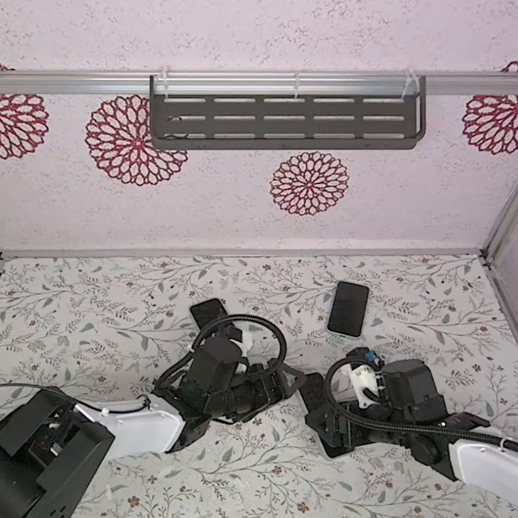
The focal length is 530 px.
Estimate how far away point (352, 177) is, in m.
1.133
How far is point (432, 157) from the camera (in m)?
1.092
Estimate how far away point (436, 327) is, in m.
1.112
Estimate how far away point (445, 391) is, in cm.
101.3
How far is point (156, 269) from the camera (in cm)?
121.1
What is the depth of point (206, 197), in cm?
117.0
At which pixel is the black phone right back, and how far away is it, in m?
(347, 314), 1.142 m
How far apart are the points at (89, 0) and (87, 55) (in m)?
0.093
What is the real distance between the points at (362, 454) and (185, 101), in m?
0.703
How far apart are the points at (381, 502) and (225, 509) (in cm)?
26.0
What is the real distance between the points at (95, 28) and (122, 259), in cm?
49.7
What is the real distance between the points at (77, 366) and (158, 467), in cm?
26.8
